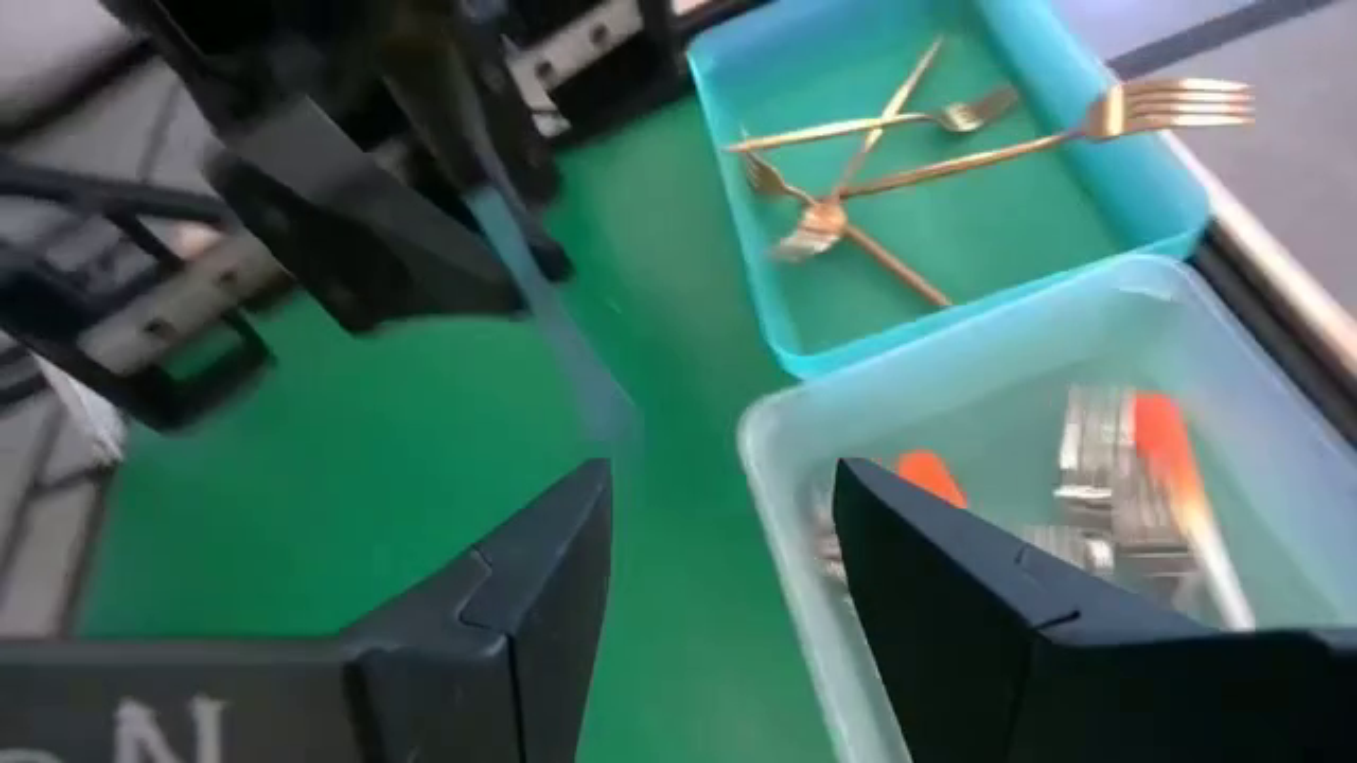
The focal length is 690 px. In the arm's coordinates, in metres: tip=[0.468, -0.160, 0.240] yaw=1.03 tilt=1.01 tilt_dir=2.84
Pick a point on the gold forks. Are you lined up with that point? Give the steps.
Gold forks: pixel (967, 115)
Going straight down, the gripper lands at: (889, 719)
Error right in the image ~ 0.103 m
Error up in the image ~ 0.321 m
Image right, in the arm's axes = (cos(yaw), sin(yaw)) = (cos(1.03), sin(1.03)) = (0.515, 0.857)
Image up, in the arm's axes = (-sin(yaw), cos(yaw)) = (-0.857, 0.515)
Move = error right * image right + error up * image up = 0.103 * (0.515, 0.857) + 0.321 * (-0.857, 0.515) = (-0.222, 0.254) m
New position = tip + move = (0.468, -0.160) + (-0.222, 0.254) = (0.246, 0.094) m
Distance to move = sqrt((-0.222)**2 + 0.254**2) = 0.337 m
Lined up (within 0.02 m)? 0.337 >= 0.02, so no
